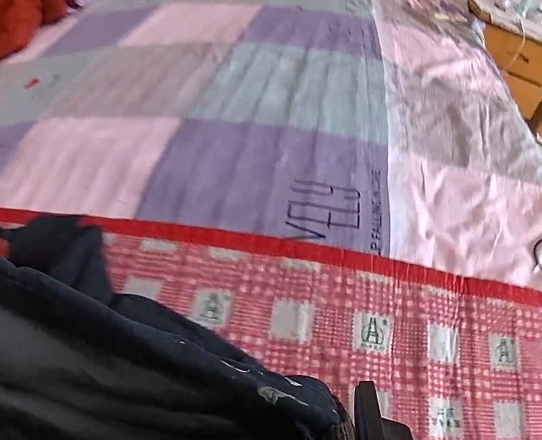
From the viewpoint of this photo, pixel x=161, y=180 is 48.7 cm away.
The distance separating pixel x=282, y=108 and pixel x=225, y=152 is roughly 13.7 cm.
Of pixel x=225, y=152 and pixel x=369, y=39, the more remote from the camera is pixel x=369, y=39.
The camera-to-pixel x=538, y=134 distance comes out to 144.8 cm.
